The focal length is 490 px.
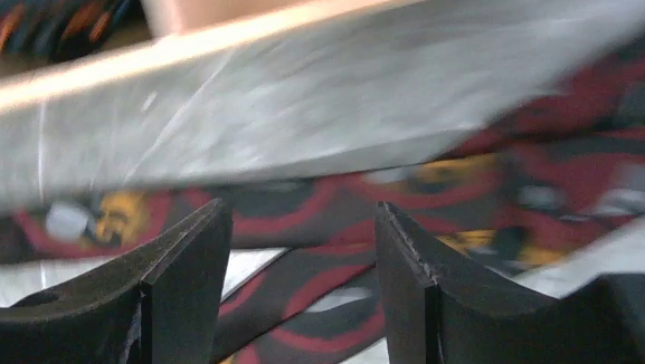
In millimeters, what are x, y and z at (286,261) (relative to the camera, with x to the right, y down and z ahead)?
(-16, 35, 218)

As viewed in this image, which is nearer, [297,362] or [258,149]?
[258,149]

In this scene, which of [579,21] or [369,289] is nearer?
[579,21]

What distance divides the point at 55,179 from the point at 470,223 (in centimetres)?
18.5

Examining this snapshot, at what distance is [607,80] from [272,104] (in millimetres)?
131

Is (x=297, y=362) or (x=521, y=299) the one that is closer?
(x=521, y=299)

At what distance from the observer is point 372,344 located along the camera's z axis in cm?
22.8

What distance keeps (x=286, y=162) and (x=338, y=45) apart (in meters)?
0.05

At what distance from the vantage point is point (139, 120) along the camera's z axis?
210 millimetres

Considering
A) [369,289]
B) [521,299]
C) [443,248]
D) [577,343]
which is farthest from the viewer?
[369,289]

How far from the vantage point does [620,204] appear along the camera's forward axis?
0.18 m

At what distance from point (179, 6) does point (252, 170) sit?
7.8 centimetres

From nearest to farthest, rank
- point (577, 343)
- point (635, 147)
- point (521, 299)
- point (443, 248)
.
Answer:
point (577, 343), point (521, 299), point (443, 248), point (635, 147)

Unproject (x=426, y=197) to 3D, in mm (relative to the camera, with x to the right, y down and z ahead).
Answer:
(40, 6, 189)

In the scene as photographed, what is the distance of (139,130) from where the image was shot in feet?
0.69

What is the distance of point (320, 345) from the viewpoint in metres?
0.23

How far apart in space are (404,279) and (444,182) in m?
0.10

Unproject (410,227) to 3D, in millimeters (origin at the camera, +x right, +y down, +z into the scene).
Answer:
(21, 11, 117)

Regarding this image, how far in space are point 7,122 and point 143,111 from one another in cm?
6.7

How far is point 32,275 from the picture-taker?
0.24m

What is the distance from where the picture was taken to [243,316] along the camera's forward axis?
22.9cm

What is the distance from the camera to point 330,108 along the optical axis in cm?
19.9

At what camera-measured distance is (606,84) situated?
0.598ft
